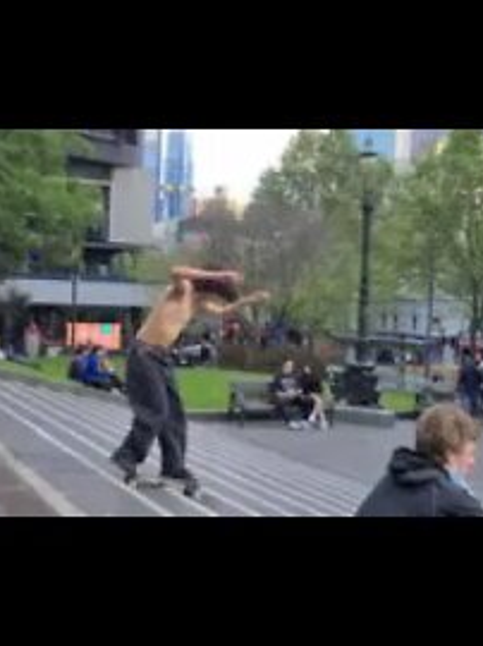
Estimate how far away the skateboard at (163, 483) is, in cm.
498.4
